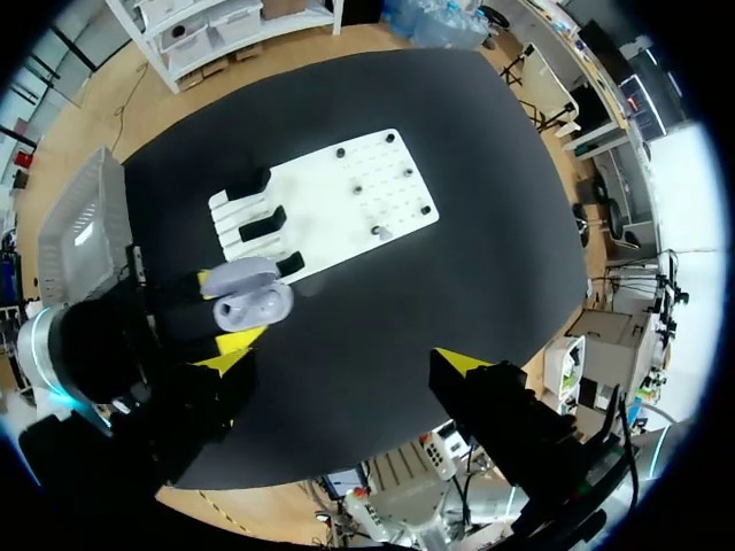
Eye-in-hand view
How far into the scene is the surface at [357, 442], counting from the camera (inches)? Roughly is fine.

About 12 in

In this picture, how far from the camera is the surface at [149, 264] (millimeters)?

About 284 mm

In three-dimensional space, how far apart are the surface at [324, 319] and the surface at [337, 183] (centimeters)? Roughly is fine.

About 18 cm

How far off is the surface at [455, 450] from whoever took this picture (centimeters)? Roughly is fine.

About 72 cm

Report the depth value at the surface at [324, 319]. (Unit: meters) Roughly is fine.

About 0.32 m

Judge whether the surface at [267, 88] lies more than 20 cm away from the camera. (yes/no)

Yes

